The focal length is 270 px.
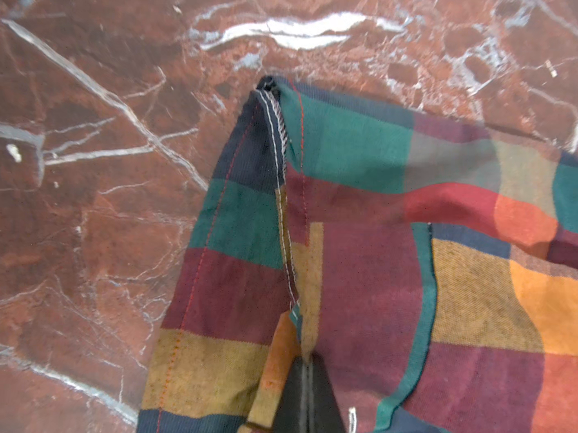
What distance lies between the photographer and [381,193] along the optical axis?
144mm

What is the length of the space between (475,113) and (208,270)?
0.184 meters

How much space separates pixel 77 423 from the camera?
0.135 metres

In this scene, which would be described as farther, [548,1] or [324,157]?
[548,1]

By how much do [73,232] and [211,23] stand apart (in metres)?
0.126

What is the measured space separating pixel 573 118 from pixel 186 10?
10.22 inches

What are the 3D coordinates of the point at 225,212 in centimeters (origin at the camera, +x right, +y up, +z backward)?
(-3.1, 0.2, -14.0)

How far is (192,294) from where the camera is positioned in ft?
0.427

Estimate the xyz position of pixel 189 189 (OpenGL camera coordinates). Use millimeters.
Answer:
(-52, 13, -149)

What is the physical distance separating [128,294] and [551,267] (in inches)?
8.54

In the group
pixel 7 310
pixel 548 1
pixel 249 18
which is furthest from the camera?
pixel 548 1

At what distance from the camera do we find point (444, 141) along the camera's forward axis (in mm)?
152

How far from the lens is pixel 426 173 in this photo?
144 millimetres

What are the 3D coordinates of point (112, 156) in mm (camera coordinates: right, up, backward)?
(-89, 28, -147)

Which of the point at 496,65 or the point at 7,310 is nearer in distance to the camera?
the point at 7,310

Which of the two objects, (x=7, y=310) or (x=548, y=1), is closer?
(x=7, y=310)

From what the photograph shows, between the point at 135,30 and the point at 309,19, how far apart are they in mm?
97

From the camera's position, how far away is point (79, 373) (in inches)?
5.39

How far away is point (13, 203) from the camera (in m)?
0.141

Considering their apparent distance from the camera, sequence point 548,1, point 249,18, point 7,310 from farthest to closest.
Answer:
point 548,1 → point 249,18 → point 7,310

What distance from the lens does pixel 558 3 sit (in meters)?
0.185

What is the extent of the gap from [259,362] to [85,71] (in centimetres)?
16.4

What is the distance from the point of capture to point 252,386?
132 millimetres
